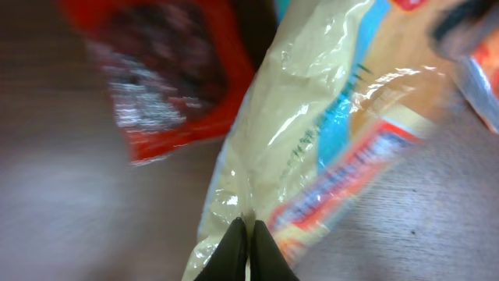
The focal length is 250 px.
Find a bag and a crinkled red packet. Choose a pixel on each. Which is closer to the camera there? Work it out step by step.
Bag: at (347, 101), depth ~ 18.5 cm
Crinkled red packet: at (168, 54), depth ~ 15.3 cm
Comparison: 15.3 < 18.5
Closer: crinkled red packet
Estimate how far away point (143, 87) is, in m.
0.160
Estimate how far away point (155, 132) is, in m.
0.174
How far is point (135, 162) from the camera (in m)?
0.211
